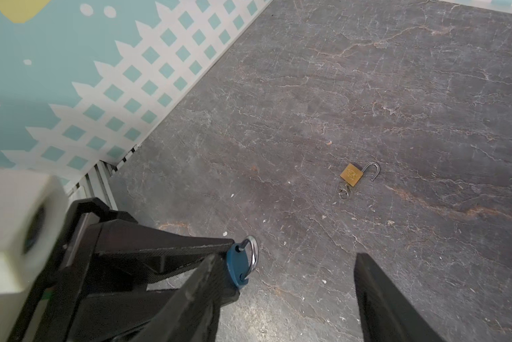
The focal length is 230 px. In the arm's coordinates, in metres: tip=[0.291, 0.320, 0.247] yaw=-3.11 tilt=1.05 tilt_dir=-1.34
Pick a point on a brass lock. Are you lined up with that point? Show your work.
Brass lock: pixel (350, 174)
Spot straight below the gripper: (348, 282)
Offset right in the image ≈ 0.024 m
Offset up in the image ≈ 0.127 m
Image right, in the arm's axes = (cos(yaw), sin(yaw)) = (cos(-3.11), sin(-3.11)) = (-1.000, -0.032)
Image up, in the arm's axes = (-sin(yaw), cos(yaw)) = (0.032, -1.000)
Move = offset right · image right + offset up · image up = 0.024 · (-1.000, -0.032) + 0.127 · (0.032, -1.000) = (-0.020, -0.128) m
Goal = tip + move = (0.291, 0.320) + (-0.020, -0.128) = (0.271, 0.192) m
Length of the move = √((-0.020)² + (-0.128)²) = 0.130 m
Lined up (within 0.02 m)? 0.130 ≥ 0.02, so no
